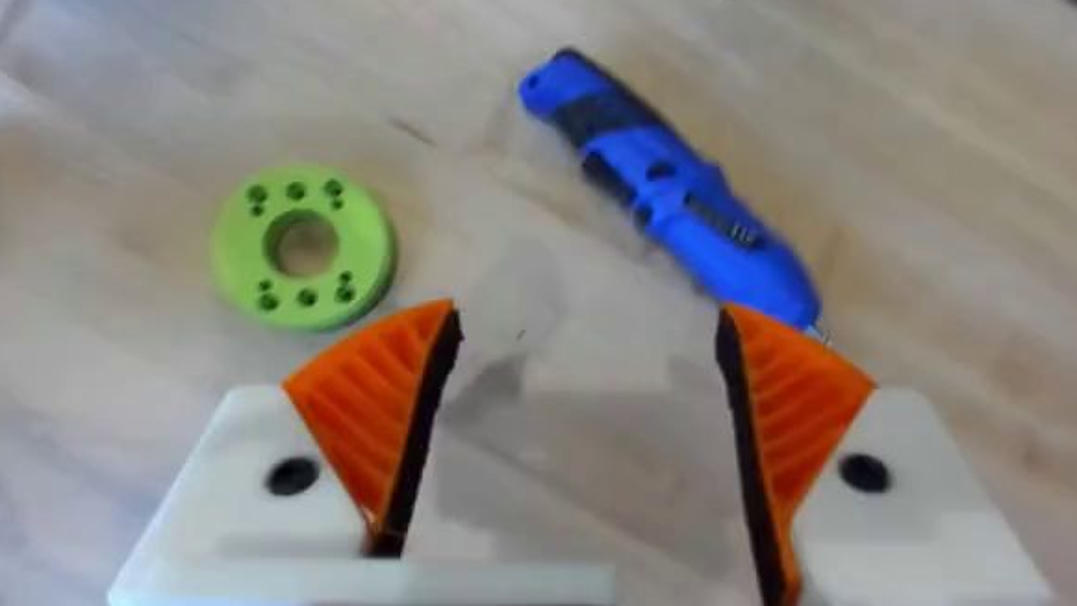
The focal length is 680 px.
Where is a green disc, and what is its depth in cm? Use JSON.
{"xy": [290, 199], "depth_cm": 35.6}
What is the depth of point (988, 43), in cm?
43.9
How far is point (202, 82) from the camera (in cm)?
37.5
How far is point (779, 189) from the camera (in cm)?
40.6
